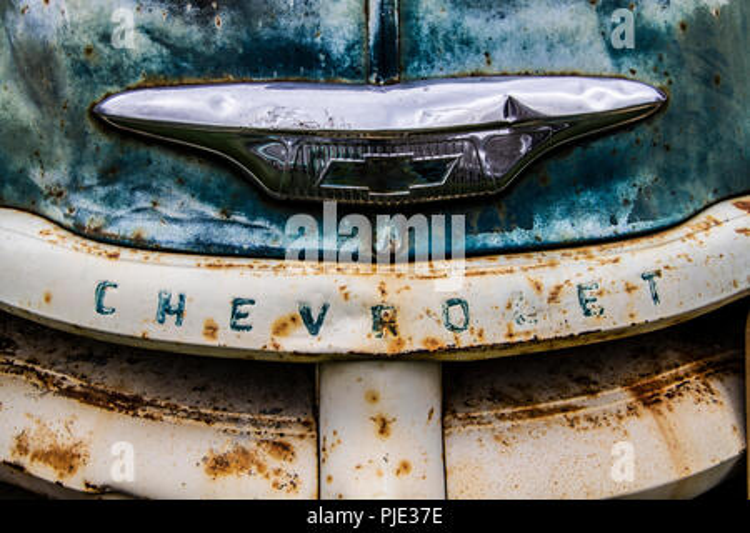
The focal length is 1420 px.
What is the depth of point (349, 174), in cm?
109.5
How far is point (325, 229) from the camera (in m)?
1.11
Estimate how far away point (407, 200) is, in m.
1.11
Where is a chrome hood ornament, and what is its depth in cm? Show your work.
Location: (385, 132)
Edge pixels: (95, 112), (665, 97)
Apparent size = sqrt((665 - 95)^2 + (112 - 97)^2) = 570 px
True size: about 44.0 cm
Distance = focal length * true size / apparent size = 1420 * 44.0 / 570 = 109.6 cm
